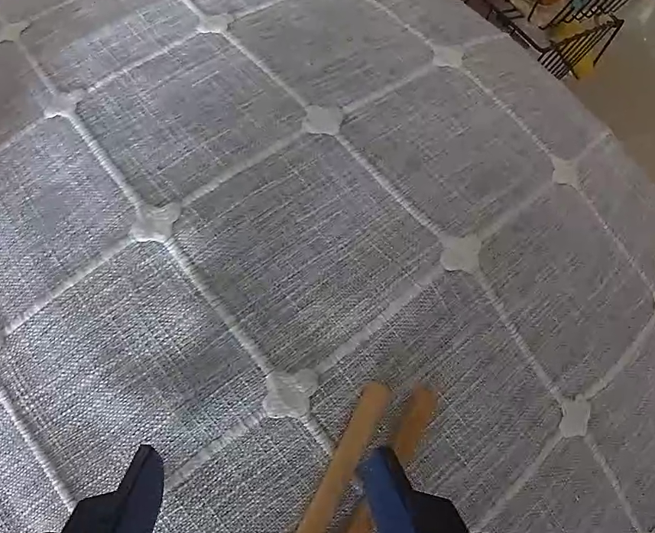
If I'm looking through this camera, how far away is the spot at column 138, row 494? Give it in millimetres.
86 mm
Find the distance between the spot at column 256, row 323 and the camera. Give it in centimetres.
13.7 cm
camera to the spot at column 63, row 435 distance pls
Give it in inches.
4.5 in
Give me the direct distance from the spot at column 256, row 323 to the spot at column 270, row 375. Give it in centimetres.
1.6 cm
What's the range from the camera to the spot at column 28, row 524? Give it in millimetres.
102 mm
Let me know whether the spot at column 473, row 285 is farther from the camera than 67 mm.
yes
